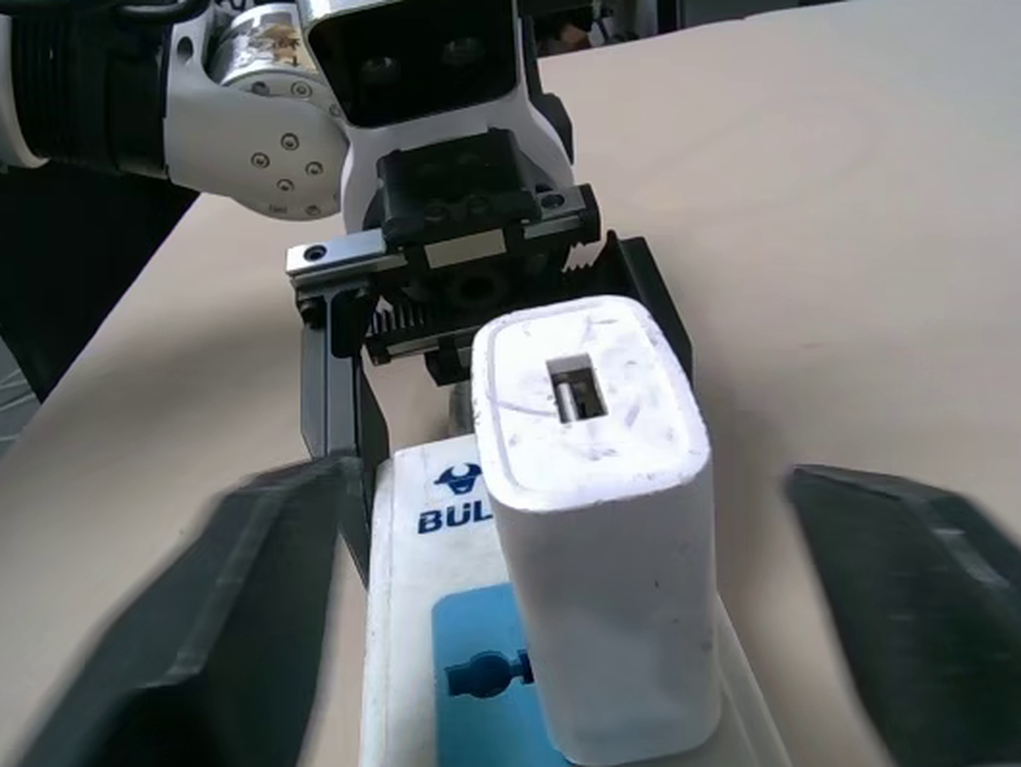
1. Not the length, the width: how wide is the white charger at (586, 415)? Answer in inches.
around 0.9 inches
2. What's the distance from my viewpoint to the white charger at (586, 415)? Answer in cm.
around 9.3 centimetres
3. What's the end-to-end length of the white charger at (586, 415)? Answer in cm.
around 6.4 centimetres
